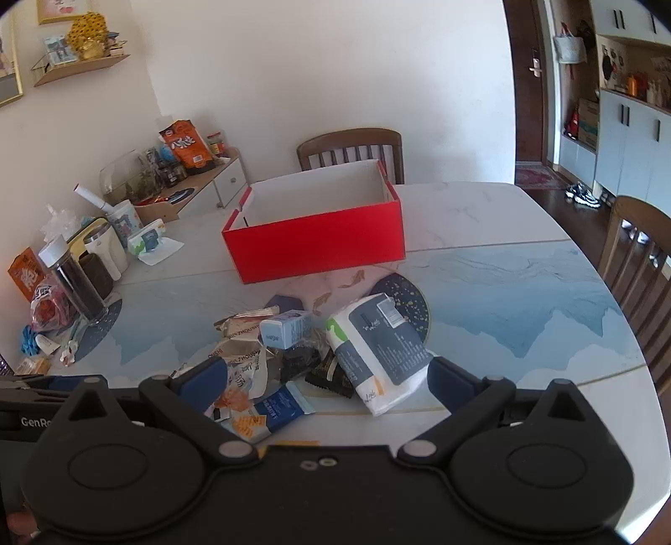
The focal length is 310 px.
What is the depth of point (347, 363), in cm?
30.9
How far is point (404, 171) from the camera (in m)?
1.328
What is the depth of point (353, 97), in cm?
113.9
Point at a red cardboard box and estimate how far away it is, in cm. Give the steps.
Pixel: (329, 218)
Endpoints: (222, 235), (401, 207)
Size in the image = √((401 - 222)² + (235 - 207)²) = 181 px
Physical size ≈ 27.5 cm
Depth = focal length × physical size / size in the image = 310 × 27.5 / 181 = 47.1 cm
